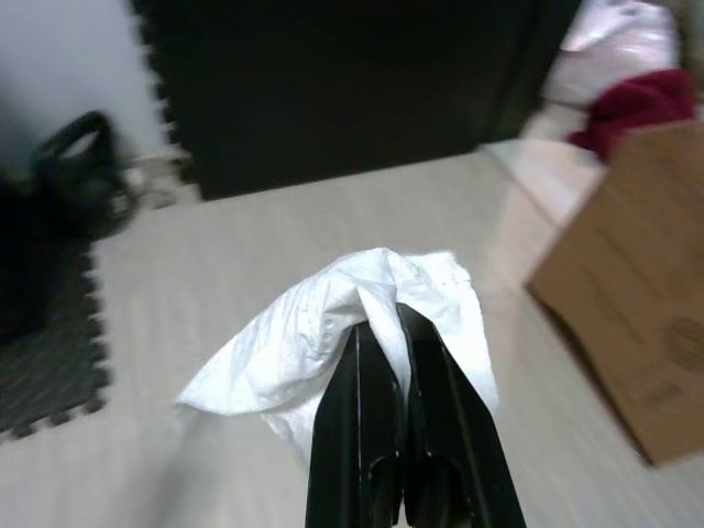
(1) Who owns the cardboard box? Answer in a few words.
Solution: Can't tell from the photo.
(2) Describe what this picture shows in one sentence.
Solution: A black gripper holds a crumpled white tissue or cloth above a pale floor, with a brown cardboard box, a dark red cloth and black foam mats with jagged edges around it.
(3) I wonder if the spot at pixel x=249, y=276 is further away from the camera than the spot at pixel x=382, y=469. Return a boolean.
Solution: true
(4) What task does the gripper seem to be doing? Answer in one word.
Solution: Tidying
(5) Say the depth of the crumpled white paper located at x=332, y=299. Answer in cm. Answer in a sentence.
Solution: I'd say 9.8 centimetres.
